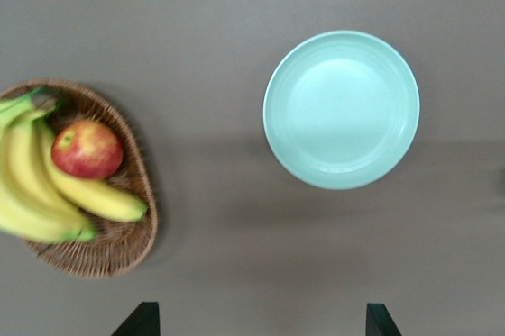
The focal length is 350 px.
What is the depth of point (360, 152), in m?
0.474
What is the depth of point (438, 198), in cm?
50.1
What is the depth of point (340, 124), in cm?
46.5
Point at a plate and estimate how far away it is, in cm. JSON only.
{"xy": [342, 102], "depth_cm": 45.6}
